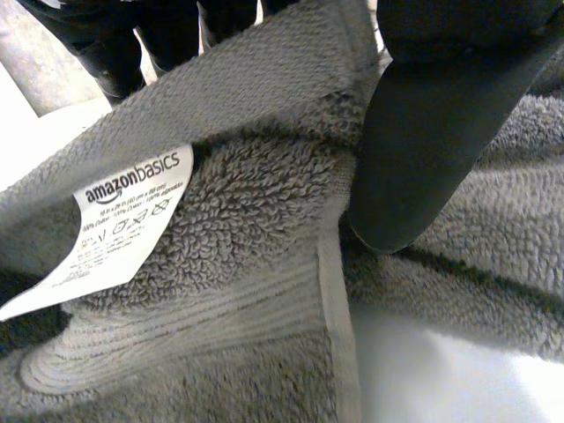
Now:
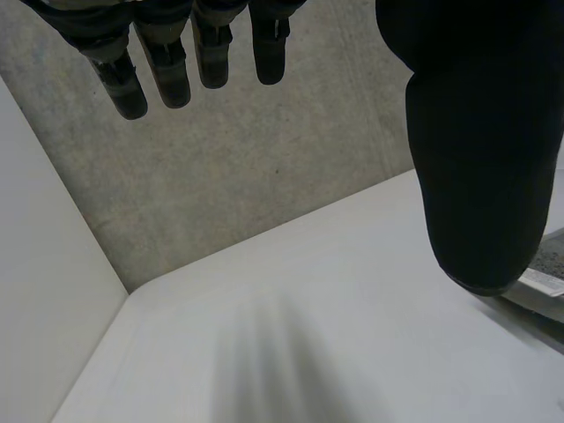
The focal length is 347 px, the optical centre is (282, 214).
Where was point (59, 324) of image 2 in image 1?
out of view
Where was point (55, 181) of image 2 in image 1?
out of view
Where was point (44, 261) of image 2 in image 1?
out of view
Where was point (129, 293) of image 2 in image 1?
[41, 118]
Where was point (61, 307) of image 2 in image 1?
out of view
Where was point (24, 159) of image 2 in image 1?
out of view
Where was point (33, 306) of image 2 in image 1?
out of view
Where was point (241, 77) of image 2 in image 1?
out of view
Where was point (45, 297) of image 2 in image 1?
out of view
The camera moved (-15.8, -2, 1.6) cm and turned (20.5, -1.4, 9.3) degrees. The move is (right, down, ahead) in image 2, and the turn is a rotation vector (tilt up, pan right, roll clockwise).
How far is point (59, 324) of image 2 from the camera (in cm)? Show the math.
Same point in image 1: out of view, so can't triangulate
Depth ≈ 44.8 cm
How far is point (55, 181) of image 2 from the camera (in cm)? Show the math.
Same point in image 1: out of view, so can't triangulate
Depth ≈ 58.6 cm
